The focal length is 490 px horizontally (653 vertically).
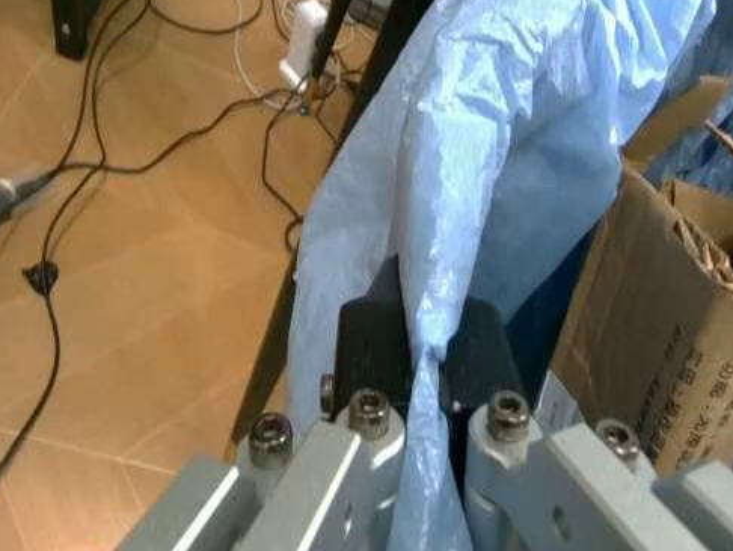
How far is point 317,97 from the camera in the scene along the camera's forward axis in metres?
1.320

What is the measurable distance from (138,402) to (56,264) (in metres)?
0.249

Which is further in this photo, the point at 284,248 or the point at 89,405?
the point at 284,248

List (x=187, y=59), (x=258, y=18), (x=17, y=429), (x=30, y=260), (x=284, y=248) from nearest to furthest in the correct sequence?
1. (x=17, y=429)
2. (x=30, y=260)
3. (x=284, y=248)
4. (x=187, y=59)
5. (x=258, y=18)

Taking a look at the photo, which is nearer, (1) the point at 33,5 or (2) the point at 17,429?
(2) the point at 17,429

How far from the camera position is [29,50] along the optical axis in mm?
1068

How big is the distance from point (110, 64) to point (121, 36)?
0.081m

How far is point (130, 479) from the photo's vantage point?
0.751 metres

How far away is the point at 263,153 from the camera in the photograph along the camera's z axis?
1167 millimetres

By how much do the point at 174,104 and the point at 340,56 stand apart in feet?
1.700

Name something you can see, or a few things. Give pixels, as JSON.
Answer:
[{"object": "small round trash bin", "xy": [495, 163]}]

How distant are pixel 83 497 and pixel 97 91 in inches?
26.78

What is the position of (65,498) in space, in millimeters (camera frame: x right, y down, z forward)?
(-442, 246, 712)

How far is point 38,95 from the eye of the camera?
1.021 m

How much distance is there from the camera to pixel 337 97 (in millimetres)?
1365

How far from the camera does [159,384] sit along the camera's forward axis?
2.733ft

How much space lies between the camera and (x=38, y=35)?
109.6 centimetres

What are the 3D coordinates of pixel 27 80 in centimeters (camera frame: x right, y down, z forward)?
(-71.0, -30.6, 102.9)
